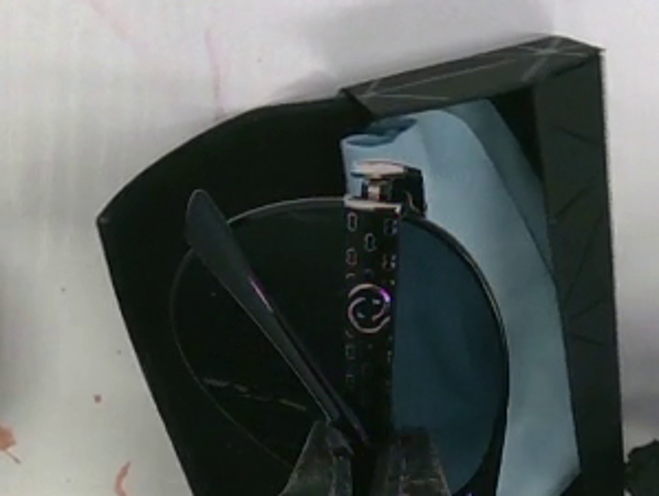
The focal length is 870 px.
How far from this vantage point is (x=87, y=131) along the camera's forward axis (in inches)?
7.36

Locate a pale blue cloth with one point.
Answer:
(523, 393)

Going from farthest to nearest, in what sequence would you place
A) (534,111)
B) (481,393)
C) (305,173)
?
(305,173)
(534,111)
(481,393)

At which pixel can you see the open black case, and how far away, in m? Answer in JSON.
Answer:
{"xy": [578, 234], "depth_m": 0.186}

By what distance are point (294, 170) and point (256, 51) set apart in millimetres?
26

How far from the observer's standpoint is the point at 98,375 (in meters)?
0.210

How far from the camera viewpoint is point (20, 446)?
21.3cm

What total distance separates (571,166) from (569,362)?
47 millimetres

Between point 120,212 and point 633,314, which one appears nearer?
point 120,212

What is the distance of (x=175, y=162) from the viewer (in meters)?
0.191

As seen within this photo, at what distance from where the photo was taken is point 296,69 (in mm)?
191

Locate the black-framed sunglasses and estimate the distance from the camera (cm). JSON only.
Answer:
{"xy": [446, 347], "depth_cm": 14.2}

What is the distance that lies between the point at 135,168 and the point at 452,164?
6.8cm

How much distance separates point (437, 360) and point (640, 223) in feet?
0.355

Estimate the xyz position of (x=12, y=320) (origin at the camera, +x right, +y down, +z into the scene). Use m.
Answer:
(-0.071, 0.017, 0.200)

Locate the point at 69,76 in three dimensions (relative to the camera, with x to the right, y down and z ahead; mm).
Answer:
(-51, -34, 182)

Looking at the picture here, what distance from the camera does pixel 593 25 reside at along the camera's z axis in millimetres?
200

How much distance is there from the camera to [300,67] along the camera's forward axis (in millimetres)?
191

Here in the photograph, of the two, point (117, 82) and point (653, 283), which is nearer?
point (117, 82)

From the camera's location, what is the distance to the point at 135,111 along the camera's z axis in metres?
0.187
